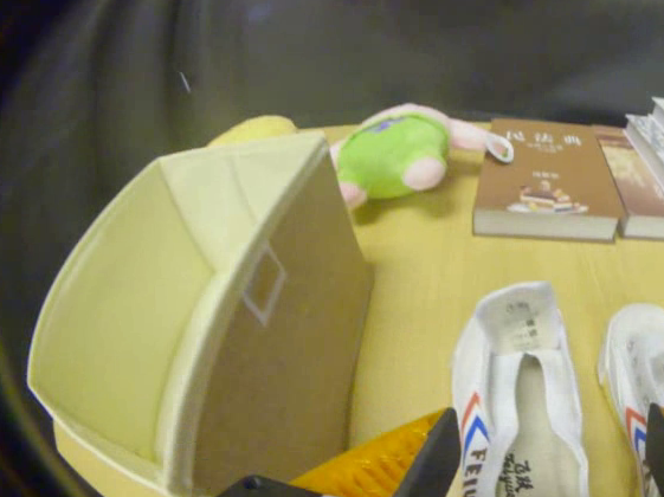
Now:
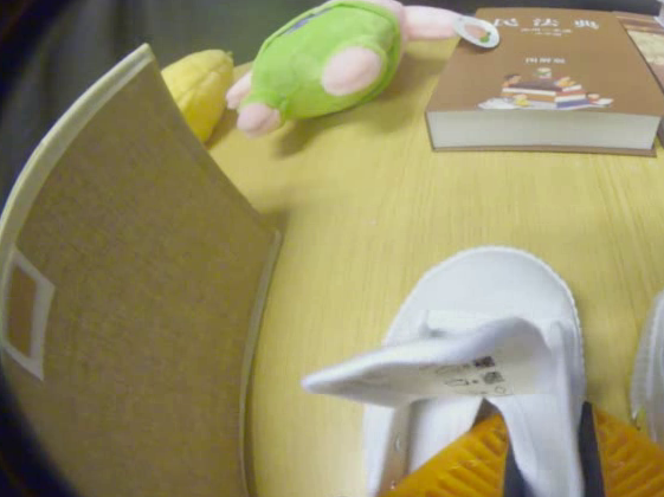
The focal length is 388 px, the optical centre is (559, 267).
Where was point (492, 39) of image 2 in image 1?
[510, 155]
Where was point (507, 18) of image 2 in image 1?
[516, 131]
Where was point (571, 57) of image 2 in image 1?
[562, 172]
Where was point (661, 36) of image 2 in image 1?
[625, 149]
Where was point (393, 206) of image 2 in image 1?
[449, 268]
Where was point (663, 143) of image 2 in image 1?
[620, 235]
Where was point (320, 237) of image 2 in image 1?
[399, 283]
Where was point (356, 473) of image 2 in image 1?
hidden
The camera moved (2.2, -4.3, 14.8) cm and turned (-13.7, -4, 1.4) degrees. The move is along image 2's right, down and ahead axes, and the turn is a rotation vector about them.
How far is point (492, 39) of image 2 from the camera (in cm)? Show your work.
Same point in image 1: (510, 155)
Lens distortion: too large to triangulate
Depth by eye ≈ 29.3 cm
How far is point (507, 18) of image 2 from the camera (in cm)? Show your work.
Same point in image 1: (516, 131)
Lens distortion: too large to triangulate
Depth by eye ≈ 34.8 cm
